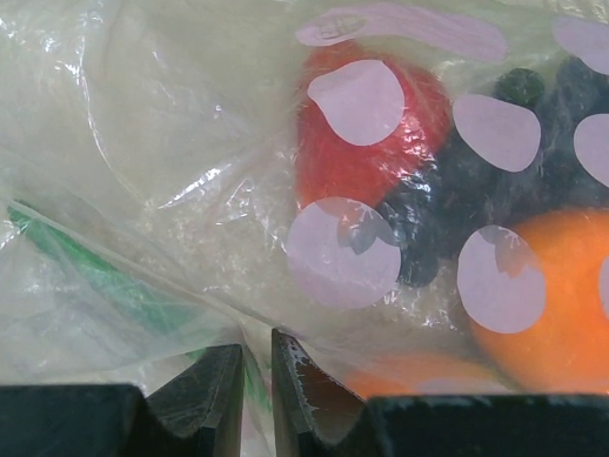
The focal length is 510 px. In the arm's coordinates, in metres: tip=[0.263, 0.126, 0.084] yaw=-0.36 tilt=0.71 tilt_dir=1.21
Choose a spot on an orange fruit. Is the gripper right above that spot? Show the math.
Orange fruit: pixel (604, 296)
Going straight down, the gripper lands at: (258, 288)
Offset right in the image ≈ 0.086 m
Offset up in the image ≈ 0.014 m
Image right, in the arm's axes = (cos(yaw), sin(yaw)) = (cos(-0.36), sin(-0.36)) = (0.936, -0.352)
Image up, in the arm's axes = (-sin(yaw), cos(yaw)) = (0.352, 0.936)
Move = offset right × image right + offset up × image up = 0.086 × (0.936, -0.352) + 0.014 × (0.352, 0.936) = (0.085, -0.017) m
Goal = tip + move = (0.263, 0.126) + (0.085, -0.017) = (0.348, 0.109) m
Distance to move = √(0.085² + (-0.017)²) = 0.087 m
Lined up (within 0.02 m)? 0.087 ≥ 0.02, so no
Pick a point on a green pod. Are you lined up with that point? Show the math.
Green pod: pixel (99, 273)
Going straight down, the gripper lands at: (258, 288)
Offset right in the image ≈ -0.065 m
Offset up in the image ≈ 0.009 m
Image right, in the arm's axes = (cos(yaw), sin(yaw)) = (cos(-0.36), sin(-0.36)) = (0.936, -0.352)
Image up, in the arm's axes = (-sin(yaw), cos(yaw)) = (0.352, 0.936)
Move = offset right × image right + offset up × image up = -0.065 × (0.936, -0.352) + 0.009 × (0.352, 0.936) = (-0.058, 0.031) m
Goal = tip + move = (0.263, 0.126) + (-0.058, 0.031) = (0.205, 0.157) m
Distance to move = √((-0.058)² + 0.031²) = 0.066 m
Lined up (within 0.02 m)? 0.066 ≥ 0.02, so no
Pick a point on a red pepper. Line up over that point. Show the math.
Red pepper: pixel (369, 143)
Going straight down, the gripper lands at: (258, 288)
Offset right in the image ≈ 0.029 m
Offset up in the image ≈ 0.053 m
Image right, in the arm's axes = (cos(yaw), sin(yaw)) = (cos(-0.36), sin(-0.36)) = (0.936, -0.352)
Image up, in the arm's axes = (-sin(yaw), cos(yaw)) = (0.352, 0.936)
Move = offset right × image right + offset up × image up = 0.029 × (0.936, -0.352) + 0.053 × (0.352, 0.936) = (0.046, 0.039) m
Goal = tip + move = (0.263, 0.126) + (0.046, 0.039) = (0.309, 0.165) m
Distance to move = √(0.046² + 0.039²) = 0.060 m
Lined up to begin with (within 0.02 m)? 0.060 ≥ 0.02, so no
